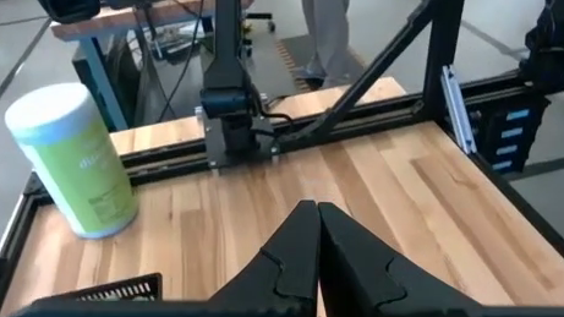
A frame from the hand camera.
| the surface at [190, 10] camera distance | 1.52 m |
| the white lid at [49, 109] camera distance | 0.50 m |
| the surface at [365, 238] camera distance | 0.08 m |
